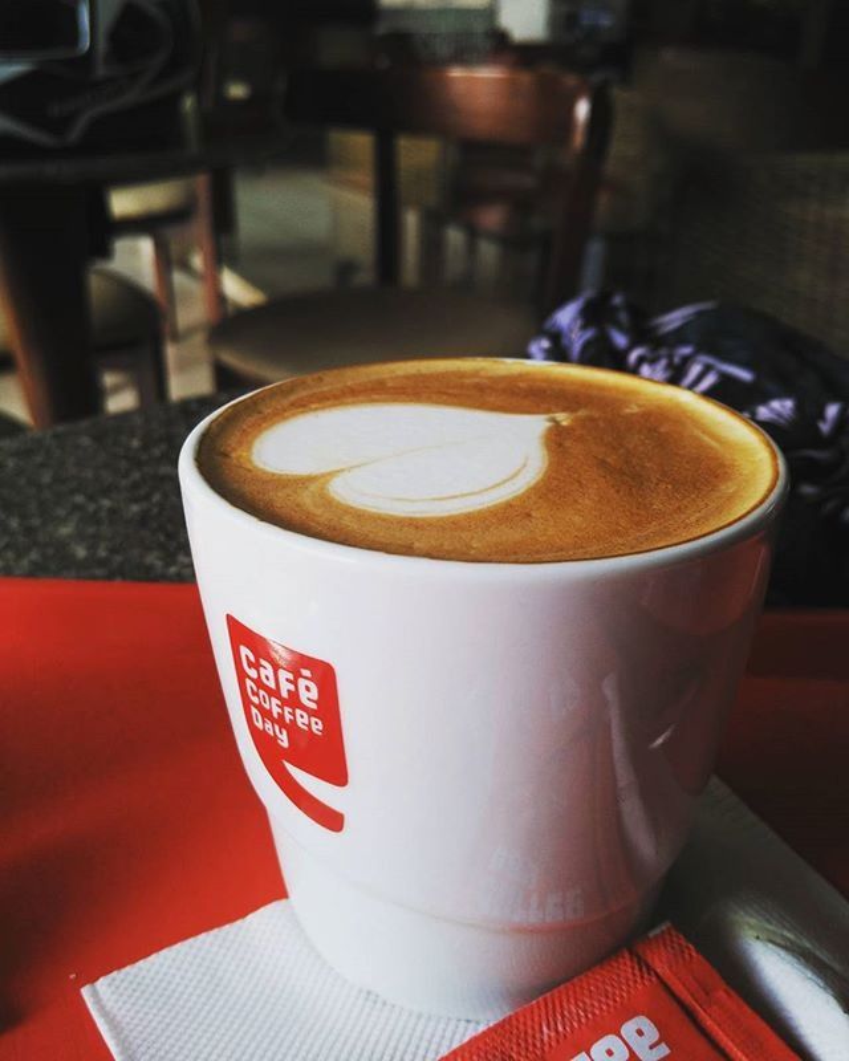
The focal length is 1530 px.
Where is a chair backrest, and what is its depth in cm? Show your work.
Location: (468, 122)
Edges: (288, 88), (598, 173)
Apparent span = √((598 − 288)² + (173 − 88)²) = 321 px
Actual span ≈ 42.6 cm
Depth = focal length × actual span / apparent span = 1530 × 42.6 / 321 = 203.0 cm
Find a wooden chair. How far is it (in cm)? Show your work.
Location: (425, 311)
Edges: (265, 382), (564, 76)
Apparent span = √((564 − 265)² + (382 − 76)²) = 428 px
Actual span ≈ 53.0 cm
Depth = focal length × actual span / apparent span = 1530 × 53.0 / 428 = 189.5 cm
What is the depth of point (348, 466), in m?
0.553
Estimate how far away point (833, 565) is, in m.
0.861
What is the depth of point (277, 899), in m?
0.607
